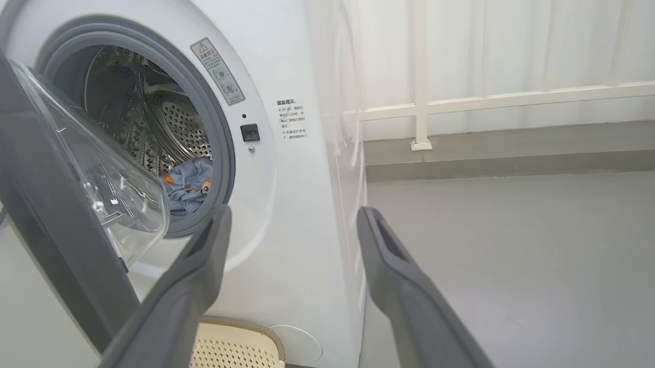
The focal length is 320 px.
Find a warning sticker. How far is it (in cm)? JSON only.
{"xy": [203, 48], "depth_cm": 37.5}
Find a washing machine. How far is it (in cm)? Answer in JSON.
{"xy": [185, 30], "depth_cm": 37.1}
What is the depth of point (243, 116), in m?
0.402
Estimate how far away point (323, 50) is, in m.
0.369
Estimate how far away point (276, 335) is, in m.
0.518
